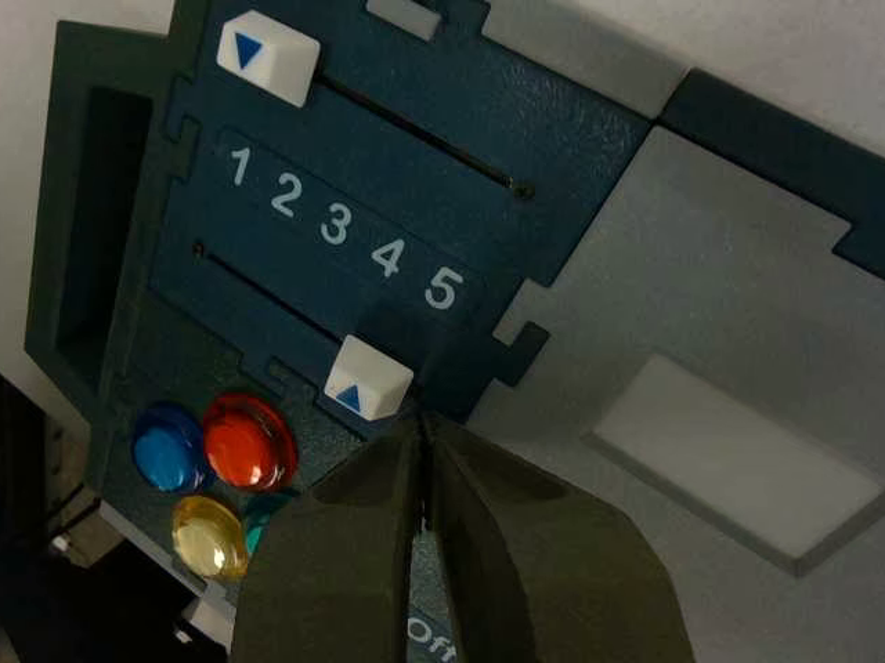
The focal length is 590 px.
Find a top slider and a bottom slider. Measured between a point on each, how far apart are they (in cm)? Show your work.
Top slider: pixel (267, 55), depth ≈ 11.9 cm
Bottom slider: pixel (368, 379), depth ≈ 13.9 cm
Difference in the image plane ≈ 7.0 cm
Depth difference = 13.9 - 11.9 = 2.0 cm
Distance = sqrt(difference in the image plane^2 + depth difference^2) = sqrt(7.0^2 + 2.0^2) = 7.3 cm
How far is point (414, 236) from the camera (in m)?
0.135
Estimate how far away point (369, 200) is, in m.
0.136
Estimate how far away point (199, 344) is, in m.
0.175
